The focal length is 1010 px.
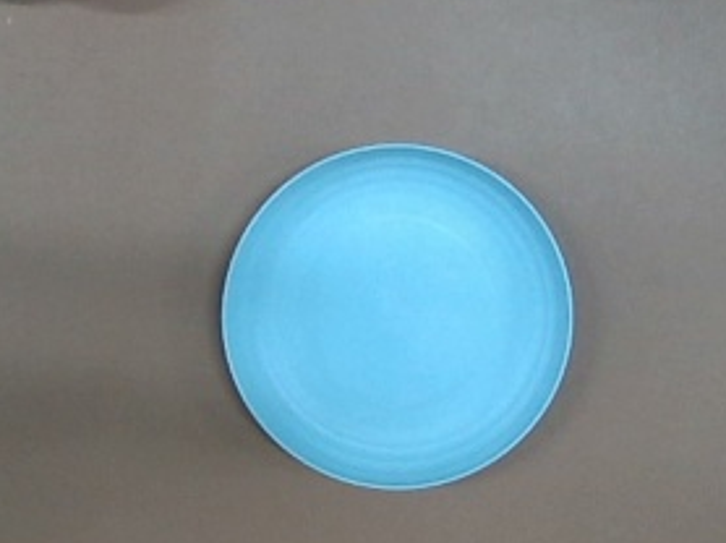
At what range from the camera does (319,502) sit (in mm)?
612

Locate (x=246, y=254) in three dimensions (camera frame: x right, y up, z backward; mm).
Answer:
(-67, 9, -588)

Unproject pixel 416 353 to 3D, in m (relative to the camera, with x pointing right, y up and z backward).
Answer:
(0.032, -0.049, -0.595)

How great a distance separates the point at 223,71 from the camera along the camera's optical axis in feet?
1.921

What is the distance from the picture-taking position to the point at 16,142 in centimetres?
59.2

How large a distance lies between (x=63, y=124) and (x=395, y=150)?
19.3 centimetres

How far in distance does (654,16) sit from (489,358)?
0.711 ft

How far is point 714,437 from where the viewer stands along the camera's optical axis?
600 mm

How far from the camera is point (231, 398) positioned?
0.606 m

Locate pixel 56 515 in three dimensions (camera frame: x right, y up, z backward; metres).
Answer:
(-0.188, -0.150, -0.615)

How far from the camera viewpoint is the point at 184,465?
61.1cm

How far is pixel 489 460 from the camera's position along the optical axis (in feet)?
1.955

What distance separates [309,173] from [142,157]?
9.9cm

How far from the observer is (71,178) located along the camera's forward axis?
0.594 m

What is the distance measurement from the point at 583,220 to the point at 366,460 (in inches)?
7.49

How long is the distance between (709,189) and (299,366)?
0.260 meters

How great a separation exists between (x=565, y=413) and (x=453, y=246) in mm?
122

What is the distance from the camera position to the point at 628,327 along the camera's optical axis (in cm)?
59.5
